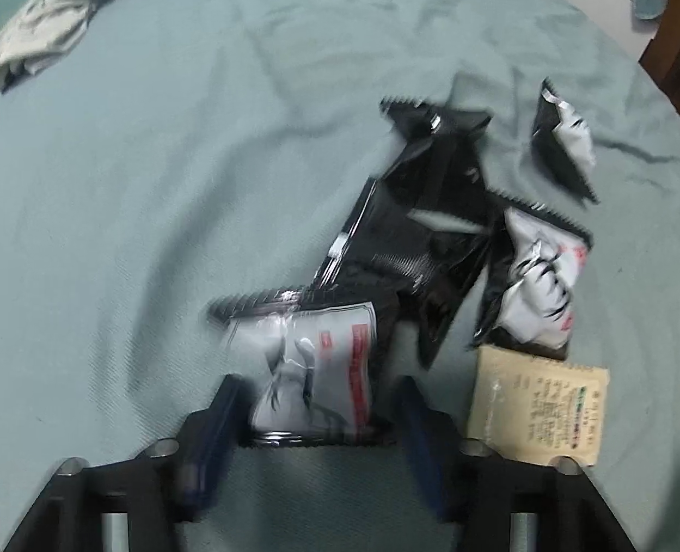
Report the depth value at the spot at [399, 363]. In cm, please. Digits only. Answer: 12.6
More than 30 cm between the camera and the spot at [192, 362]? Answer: no
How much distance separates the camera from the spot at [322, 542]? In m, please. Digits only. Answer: 0.099
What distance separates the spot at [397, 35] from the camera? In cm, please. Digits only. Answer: 20.9
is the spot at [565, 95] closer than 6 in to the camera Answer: no
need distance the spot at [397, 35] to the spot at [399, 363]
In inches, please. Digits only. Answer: 9.3
